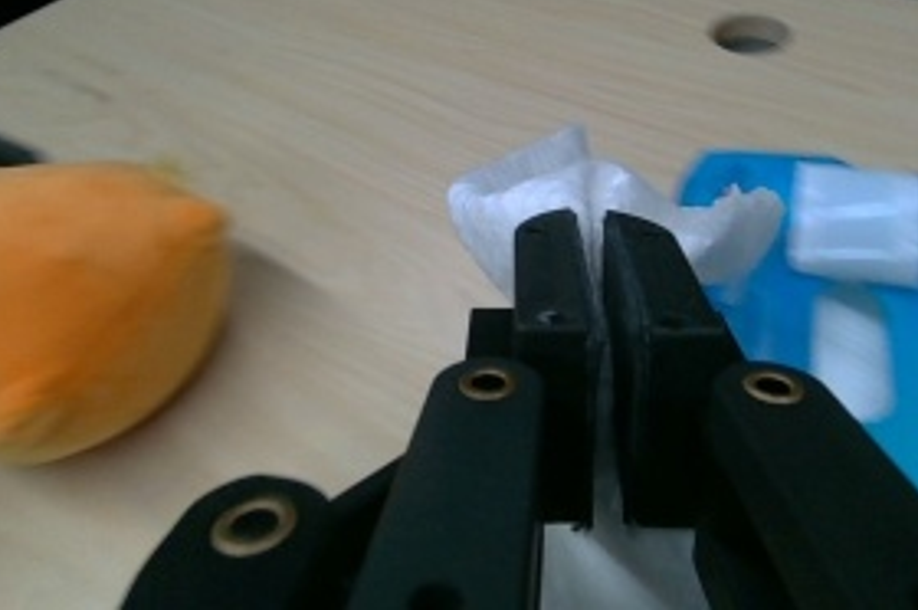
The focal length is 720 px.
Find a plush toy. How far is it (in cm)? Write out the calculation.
Pixel: (37, 273)
Edge pixels: (27, 168), (27, 460)
Size in pixels = 460 − 168 = 292 px
Physical size ≈ 10.5 cm
Distance from the camera = focal length × physical size / size in pixels = 720 × 10.5 / 292 = 25.9 cm
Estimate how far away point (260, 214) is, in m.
0.38
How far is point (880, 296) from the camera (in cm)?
21.2
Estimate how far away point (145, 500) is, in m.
0.27
